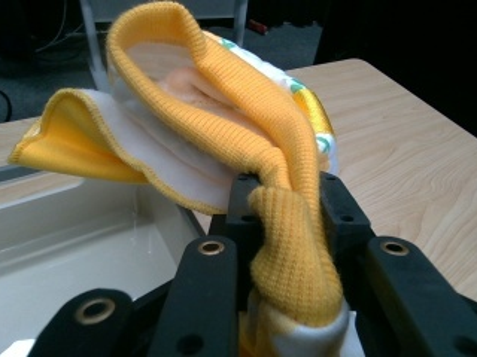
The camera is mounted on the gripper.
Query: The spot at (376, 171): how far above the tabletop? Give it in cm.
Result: Measured up from the tabletop, the spot at (376, 171) is at 0.0 cm.
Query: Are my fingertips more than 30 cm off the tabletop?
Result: nope
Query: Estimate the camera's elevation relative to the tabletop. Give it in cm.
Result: The lens's height over the tabletop is 27.8 cm.
